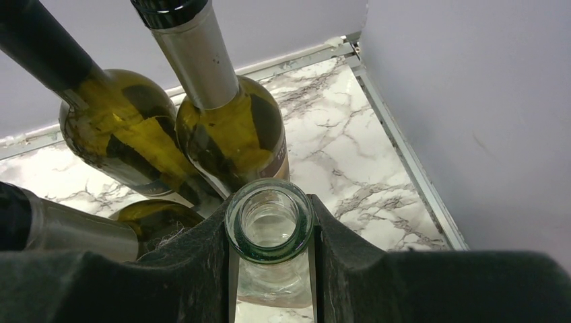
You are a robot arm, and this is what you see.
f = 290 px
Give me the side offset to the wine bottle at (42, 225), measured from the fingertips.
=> Left 6.5 cm.
